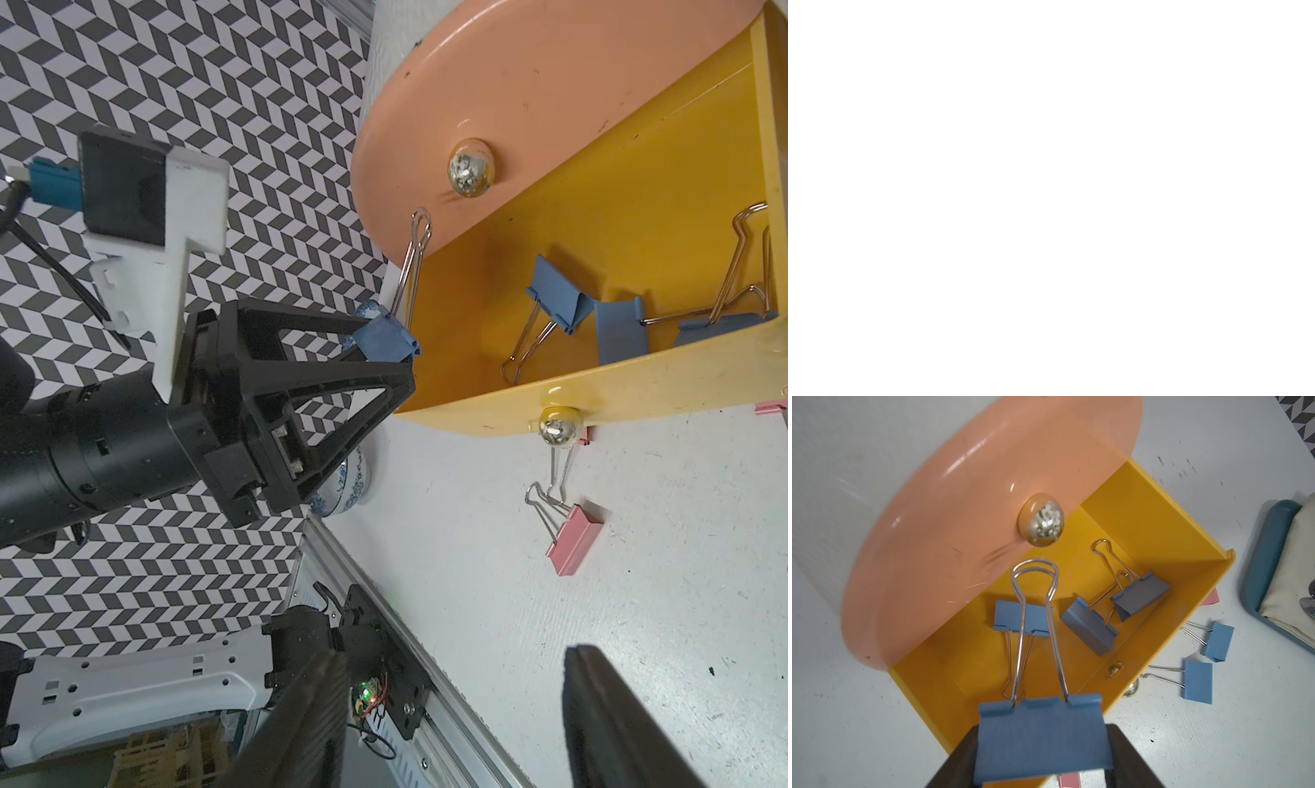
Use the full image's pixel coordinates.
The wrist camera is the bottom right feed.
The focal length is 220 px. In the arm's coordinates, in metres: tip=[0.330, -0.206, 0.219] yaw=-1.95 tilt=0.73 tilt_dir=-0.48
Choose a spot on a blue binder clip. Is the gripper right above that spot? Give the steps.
Blue binder clip: at (1040, 738)
Where the gripper would land: (1034, 730)
Error right in the picture ≈ 0.002 m
Error up in the picture ≈ -0.001 m
Picture right, in the arm's axes = (cos(yaw), sin(yaw)) = (cos(-1.95), sin(-1.95)) = (-0.370, -0.929)
Picture up, in the arm's axes = (-sin(yaw), cos(yaw)) = (0.929, -0.370)
Move = error right · picture right + error up · picture up = 0.002 · (-0.370, -0.929) + (-0.001) · (0.929, -0.370) = (-0.002, -0.001) m
Goal = tip + move = (0.330, -0.206) + (-0.002, -0.001) = (0.328, -0.207) m
Distance to move = √((-0.002)² + (-0.001)²) = 0.002 m
Lined up (within 0.02 m)? 0.002 < 0.02, so yes
